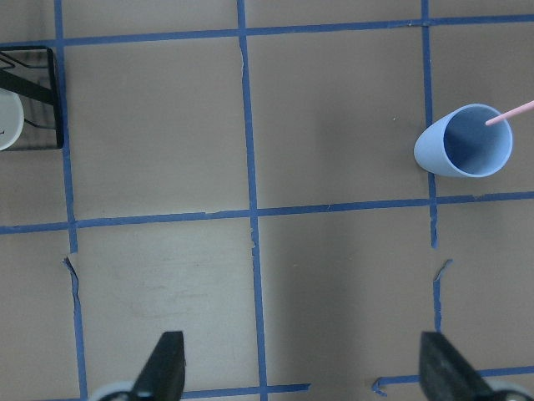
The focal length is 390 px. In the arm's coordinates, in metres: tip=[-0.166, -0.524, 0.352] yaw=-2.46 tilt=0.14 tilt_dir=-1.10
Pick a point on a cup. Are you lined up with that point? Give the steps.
Cup: at (456, 146)
Where the gripper would land: (273, 251)
Error right in the picture ≈ 0.242 m
Error up in the picture ≈ 0.133 m
Picture right, in the arm's axes = (cos(yaw), sin(yaw)) = (cos(-2.46), sin(-2.46)) = (-0.777, -0.630)
Picture up, in the arm's axes = (-sin(yaw), cos(yaw)) = (0.630, -0.777)
Move = error right × picture right + error up × picture up = 0.242 × (-0.777, -0.630) + 0.133 × (0.630, -0.777) = (-0.104, -0.256) m
Target = tip + move = (-0.166, -0.524) + (-0.104, -0.256) = (-0.270, -0.780) m
Distance to move = √((-0.104)² + (-0.256)²) = 0.276 m
Lined up (within 0.02 m)? 0.276 ≥ 0.02, so no
